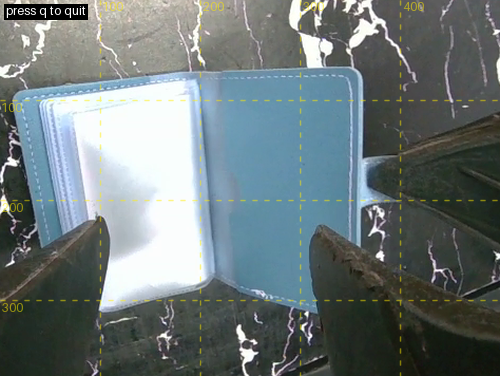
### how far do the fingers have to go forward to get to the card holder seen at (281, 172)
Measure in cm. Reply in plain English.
The card holder seen at (281, 172): 3.7cm.

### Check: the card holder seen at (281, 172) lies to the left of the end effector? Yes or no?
no

